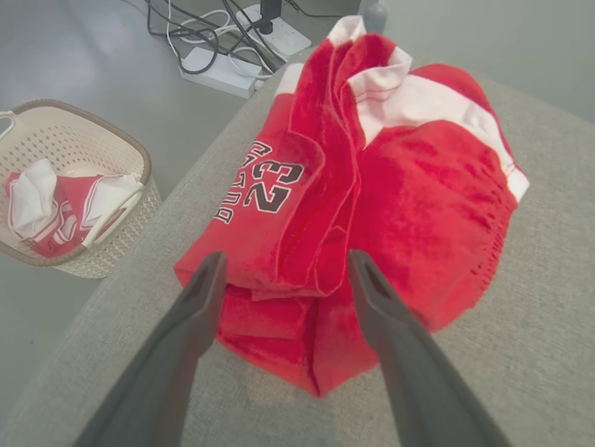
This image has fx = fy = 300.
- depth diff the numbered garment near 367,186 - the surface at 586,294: -2.5 centimeters
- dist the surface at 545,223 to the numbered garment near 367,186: 13.7 centimeters
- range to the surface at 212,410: 14.2 centimeters
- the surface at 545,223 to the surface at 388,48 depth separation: 3.9 centimeters
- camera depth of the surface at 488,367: 15.2 centimeters
